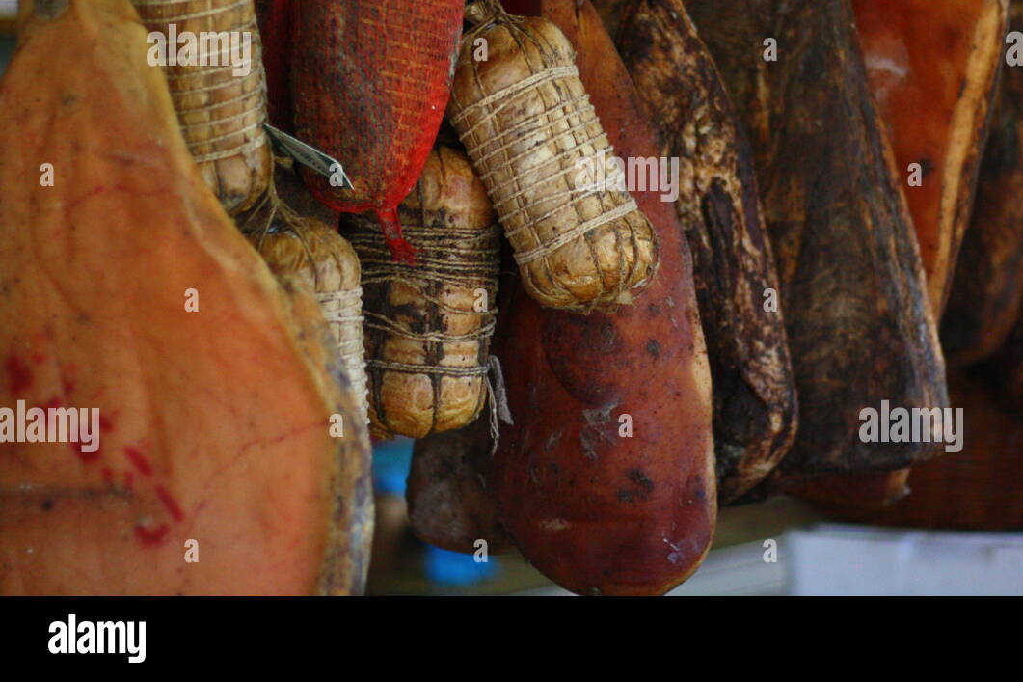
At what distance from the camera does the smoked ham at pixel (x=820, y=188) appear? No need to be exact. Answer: ~1.5 m.
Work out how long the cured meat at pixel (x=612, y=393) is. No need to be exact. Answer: ~0.4 m.
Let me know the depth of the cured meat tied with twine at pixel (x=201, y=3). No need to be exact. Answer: ~1.1 m.
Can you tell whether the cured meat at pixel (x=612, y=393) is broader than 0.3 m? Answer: Nope.
